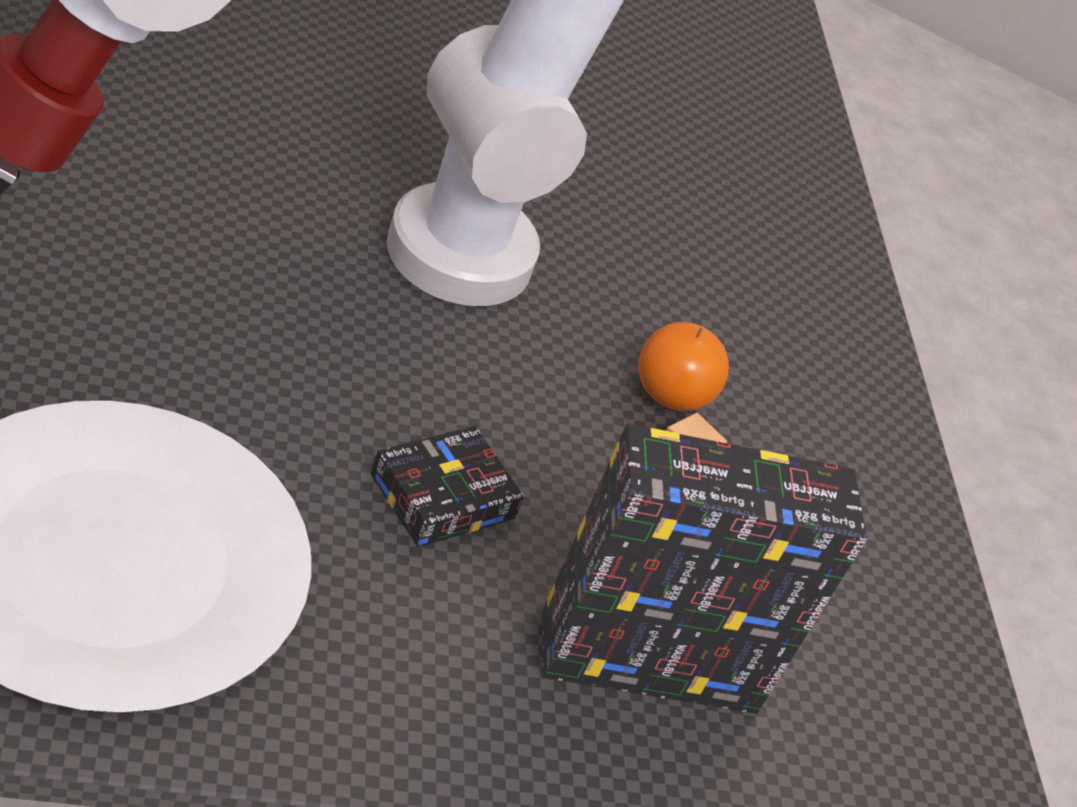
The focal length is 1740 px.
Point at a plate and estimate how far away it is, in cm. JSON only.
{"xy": [139, 557], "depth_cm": 117.2}
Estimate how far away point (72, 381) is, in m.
1.271
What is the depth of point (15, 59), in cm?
117.4
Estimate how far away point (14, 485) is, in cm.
118.2
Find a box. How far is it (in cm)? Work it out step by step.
Pixel: (446, 485)
Edges: (389, 501), (503, 467)
Size in pixels = √((503 − 389)² + (501 − 467)²) = 119 px
Real size ≈ 9.0 cm
Depth = focal length × real size ÷ size in pixels = 1740 × 9.0 ÷ 119 = 131.6 cm
